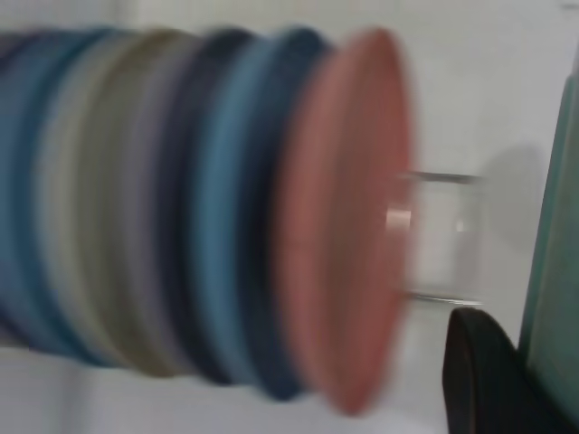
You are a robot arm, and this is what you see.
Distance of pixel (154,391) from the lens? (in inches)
17.8
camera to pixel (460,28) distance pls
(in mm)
398
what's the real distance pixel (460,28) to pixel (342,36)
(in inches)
3.4
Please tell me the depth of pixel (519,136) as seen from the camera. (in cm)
38.1
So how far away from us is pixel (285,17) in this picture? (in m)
0.439
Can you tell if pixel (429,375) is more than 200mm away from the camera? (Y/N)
Y
